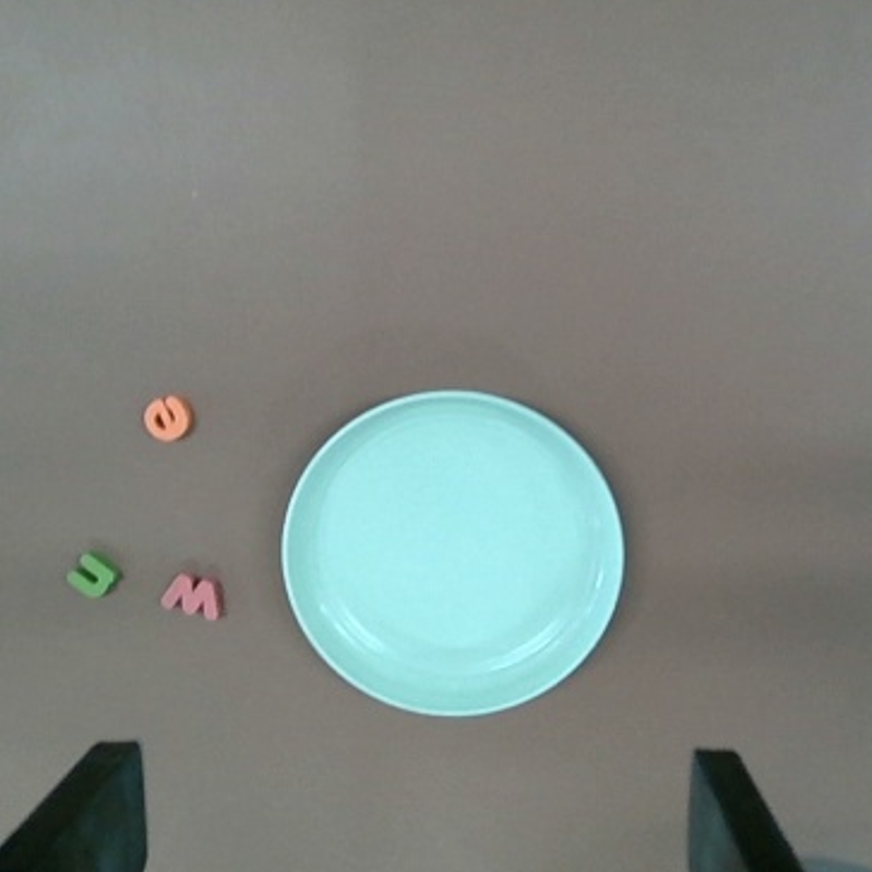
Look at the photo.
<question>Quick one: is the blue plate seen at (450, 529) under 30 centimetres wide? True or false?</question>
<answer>true</answer>
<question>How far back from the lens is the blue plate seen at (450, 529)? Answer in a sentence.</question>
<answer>The blue plate seen at (450, 529) sits 55.9 centimetres from the camera.</answer>
